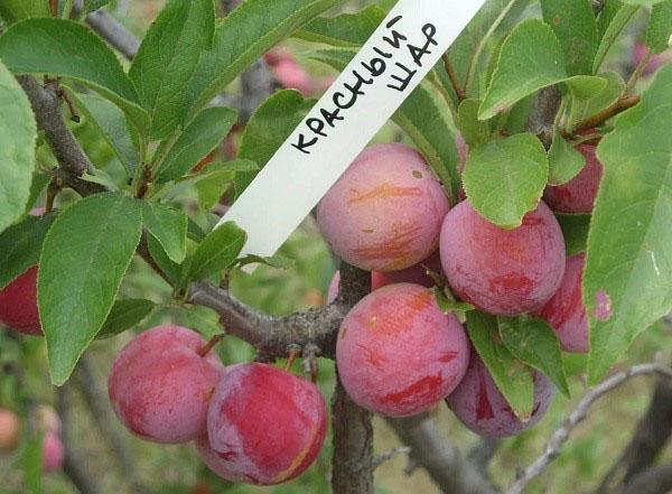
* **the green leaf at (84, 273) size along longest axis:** 2.2in
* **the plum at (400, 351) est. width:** 1.6in
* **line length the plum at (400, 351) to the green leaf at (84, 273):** 4.1in
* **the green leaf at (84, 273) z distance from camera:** 15.2in
